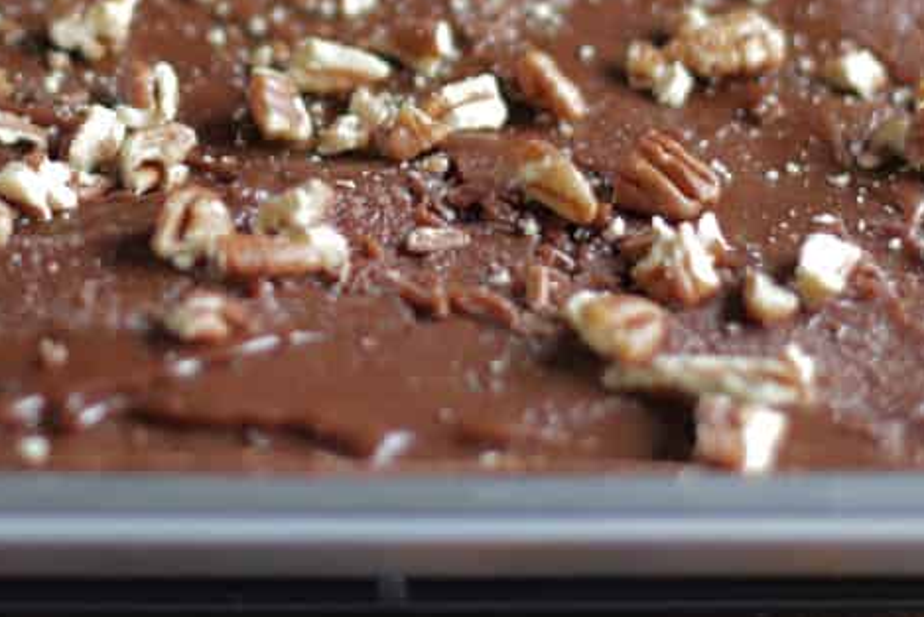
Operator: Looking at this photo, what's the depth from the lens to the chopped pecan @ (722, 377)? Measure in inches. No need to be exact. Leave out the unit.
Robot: 20
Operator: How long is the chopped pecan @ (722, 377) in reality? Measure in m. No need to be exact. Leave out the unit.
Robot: 0.03
